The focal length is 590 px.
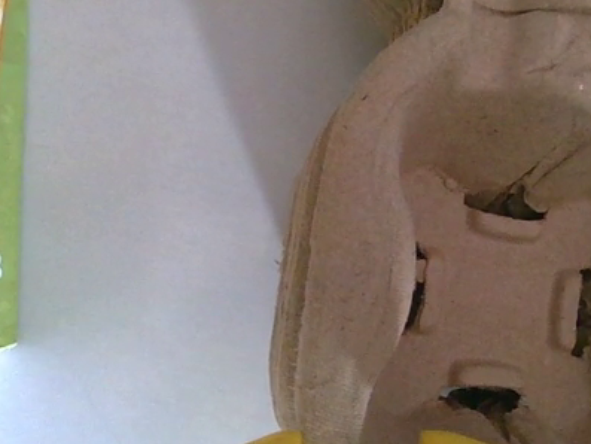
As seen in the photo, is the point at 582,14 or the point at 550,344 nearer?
the point at 582,14

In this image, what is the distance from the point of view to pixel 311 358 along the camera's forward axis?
3.76 inches

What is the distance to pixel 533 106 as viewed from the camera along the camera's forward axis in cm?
11.0

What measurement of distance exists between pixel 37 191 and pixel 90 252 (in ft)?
0.07

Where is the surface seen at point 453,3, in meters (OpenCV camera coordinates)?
(0.028, -0.039, 0.103)

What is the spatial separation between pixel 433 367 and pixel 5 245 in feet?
0.37

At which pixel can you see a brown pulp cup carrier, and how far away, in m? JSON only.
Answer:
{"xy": [545, 185], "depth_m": 0.131}

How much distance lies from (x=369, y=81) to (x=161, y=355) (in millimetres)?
102

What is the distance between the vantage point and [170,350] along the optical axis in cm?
16.6

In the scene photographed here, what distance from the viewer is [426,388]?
130 millimetres

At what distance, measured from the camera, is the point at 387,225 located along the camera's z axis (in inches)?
3.89

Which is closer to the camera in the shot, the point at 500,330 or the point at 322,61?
the point at 500,330

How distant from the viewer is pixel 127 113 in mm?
175

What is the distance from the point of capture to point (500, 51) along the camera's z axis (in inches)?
4.10

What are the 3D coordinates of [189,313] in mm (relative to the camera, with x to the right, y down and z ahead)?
(-30, 26, 168)

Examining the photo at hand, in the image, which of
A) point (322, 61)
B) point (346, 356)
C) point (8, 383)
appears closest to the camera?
point (346, 356)

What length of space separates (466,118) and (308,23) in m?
0.09

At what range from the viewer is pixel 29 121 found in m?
0.17
